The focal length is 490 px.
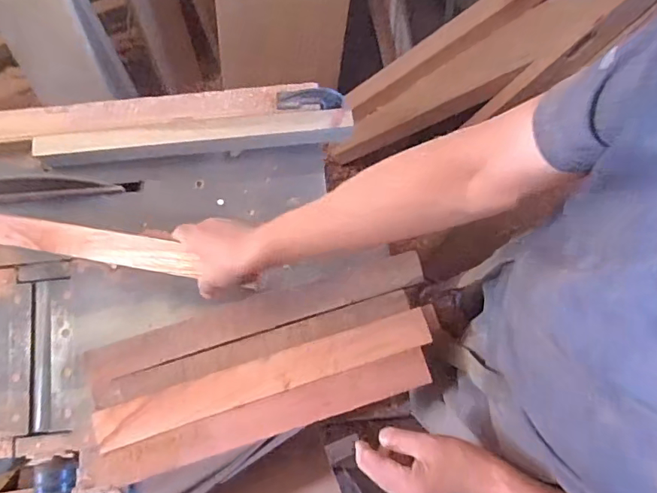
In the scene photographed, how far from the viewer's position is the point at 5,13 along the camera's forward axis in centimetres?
102.6

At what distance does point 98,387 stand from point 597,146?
0.61 meters

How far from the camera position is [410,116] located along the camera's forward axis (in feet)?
3.83

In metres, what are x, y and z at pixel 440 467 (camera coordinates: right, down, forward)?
(0.114, 0.225, 0.504)

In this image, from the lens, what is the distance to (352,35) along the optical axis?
1.25 meters

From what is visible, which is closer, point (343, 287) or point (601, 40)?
point (343, 287)

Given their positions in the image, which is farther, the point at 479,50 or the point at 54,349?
the point at 479,50

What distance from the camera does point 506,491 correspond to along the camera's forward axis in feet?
1.59

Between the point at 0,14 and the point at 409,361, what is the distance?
42.30 inches

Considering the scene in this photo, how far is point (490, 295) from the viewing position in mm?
611

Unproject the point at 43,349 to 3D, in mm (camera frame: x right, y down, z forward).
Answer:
(-396, 144, 687)

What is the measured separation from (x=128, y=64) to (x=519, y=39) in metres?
1.11

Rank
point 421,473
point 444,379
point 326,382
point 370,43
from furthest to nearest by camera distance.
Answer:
point 370,43, point 444,379, point 326,382, point 421,473

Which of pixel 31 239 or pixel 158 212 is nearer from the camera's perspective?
pixel 31 239

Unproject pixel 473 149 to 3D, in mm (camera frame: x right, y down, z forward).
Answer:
(119, -80, 405)

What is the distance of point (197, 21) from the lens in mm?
1432

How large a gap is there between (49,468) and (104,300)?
0.24 m

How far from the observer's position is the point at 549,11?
0.98 m

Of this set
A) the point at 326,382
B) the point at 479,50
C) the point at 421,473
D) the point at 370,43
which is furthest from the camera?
the point at 370,43

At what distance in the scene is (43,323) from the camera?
2.298 ft

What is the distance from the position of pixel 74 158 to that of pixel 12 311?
0.776 ft

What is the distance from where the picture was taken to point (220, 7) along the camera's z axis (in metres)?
1.04

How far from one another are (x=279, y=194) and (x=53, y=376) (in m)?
0.40
